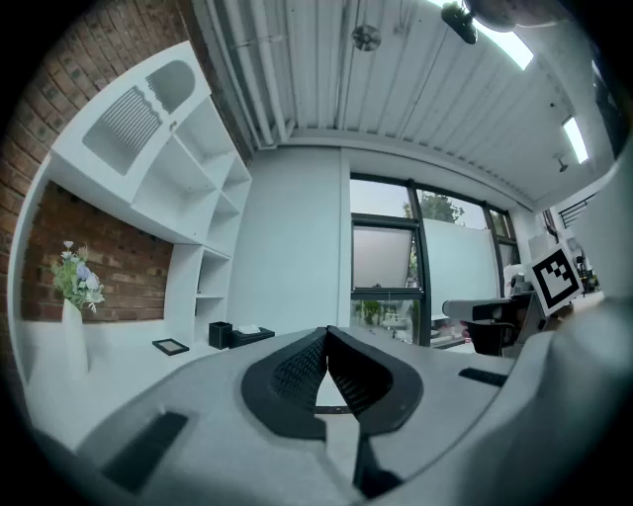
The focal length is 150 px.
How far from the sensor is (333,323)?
1112 millimetres

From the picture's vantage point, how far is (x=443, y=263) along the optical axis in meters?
1.534

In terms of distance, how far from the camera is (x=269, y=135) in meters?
1.225

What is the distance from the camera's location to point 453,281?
1478mm

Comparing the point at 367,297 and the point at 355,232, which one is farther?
the point at 355,232

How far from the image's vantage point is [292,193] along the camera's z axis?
1405 mm

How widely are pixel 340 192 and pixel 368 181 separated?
2.416 feet

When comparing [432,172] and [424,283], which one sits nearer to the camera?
[424,283]

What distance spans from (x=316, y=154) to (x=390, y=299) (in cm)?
179.7

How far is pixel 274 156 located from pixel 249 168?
1.053ft

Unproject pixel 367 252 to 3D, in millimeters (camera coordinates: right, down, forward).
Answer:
(538, -9, 1617)

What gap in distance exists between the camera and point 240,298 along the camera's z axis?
1.142m

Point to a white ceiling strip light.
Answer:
(515, 42)

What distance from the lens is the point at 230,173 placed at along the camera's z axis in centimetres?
95.7

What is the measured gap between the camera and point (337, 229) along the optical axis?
1.313 metres

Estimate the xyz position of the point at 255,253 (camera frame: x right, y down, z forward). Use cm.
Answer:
(-55.2, 0.2, 124.4)

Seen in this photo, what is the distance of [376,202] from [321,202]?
2.698 feet

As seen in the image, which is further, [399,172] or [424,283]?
[399,172]
